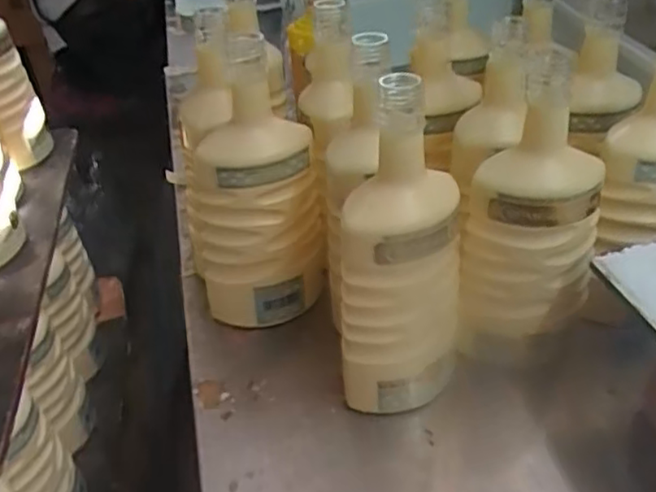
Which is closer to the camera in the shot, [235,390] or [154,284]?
[235,390]

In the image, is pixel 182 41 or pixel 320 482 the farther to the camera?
pixel 182 41

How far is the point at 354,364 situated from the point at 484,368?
0.418 ft

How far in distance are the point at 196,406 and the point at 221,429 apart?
0.032 m

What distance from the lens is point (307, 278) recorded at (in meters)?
0.605

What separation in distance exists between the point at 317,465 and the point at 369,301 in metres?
0.128

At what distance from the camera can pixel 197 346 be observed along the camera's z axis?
570 millimetres

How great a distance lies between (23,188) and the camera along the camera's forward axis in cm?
74.8

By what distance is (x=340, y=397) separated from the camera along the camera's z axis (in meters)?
0.532

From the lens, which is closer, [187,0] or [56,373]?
[56,373]

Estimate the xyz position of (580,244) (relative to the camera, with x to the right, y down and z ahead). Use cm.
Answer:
(19.1, -0.1, 48.2)

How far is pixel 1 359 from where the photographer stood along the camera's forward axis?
1.805 feet

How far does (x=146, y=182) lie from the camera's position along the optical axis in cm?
141.9

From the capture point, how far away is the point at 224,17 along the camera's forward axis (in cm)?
50.8

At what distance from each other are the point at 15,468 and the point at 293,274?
0.314 m

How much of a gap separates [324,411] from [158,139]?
918mm

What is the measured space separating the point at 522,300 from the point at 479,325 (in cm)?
4.2

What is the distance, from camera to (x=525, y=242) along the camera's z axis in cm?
47.4

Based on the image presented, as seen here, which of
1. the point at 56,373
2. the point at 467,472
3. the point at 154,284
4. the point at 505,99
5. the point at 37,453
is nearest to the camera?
the point at 467,472

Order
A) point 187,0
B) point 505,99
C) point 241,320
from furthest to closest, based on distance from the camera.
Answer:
point 187,0 → point 241,320 → point 505,99

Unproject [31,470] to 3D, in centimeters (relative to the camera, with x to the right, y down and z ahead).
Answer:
(-28.7, 21.7, 65.1)

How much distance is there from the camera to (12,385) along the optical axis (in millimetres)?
522

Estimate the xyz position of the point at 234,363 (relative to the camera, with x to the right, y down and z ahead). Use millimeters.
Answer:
(-80, 101, 564)
